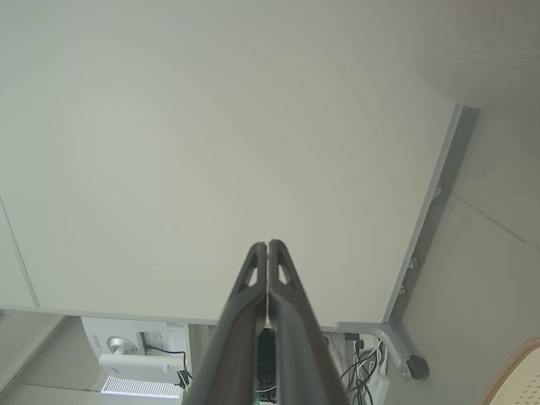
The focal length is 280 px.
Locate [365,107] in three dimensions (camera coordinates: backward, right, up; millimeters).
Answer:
(-632, 216, 216)

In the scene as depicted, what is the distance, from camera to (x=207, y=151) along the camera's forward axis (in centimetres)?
65.2

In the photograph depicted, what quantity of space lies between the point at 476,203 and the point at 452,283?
0.673 ft

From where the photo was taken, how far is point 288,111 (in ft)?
2.06

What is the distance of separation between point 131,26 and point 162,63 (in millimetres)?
87

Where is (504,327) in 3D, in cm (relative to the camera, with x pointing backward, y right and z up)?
(-51.6, 44.5, -23.8)

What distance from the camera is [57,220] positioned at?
701mm

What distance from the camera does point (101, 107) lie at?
1.960ft

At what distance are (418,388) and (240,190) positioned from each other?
0.74m

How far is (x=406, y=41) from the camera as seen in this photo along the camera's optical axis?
1.870 feet

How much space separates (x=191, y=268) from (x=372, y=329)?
589 mm

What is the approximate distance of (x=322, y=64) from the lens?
593 mm

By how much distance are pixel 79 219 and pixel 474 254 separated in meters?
0.96

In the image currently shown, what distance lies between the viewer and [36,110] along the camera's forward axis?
23.17 inches

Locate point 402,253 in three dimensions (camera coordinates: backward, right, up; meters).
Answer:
(-0.785, 0.373, -0.146)

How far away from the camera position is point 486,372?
0.55 metres

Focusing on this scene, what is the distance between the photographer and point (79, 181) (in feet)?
2.17

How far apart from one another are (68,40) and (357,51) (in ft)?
1.97
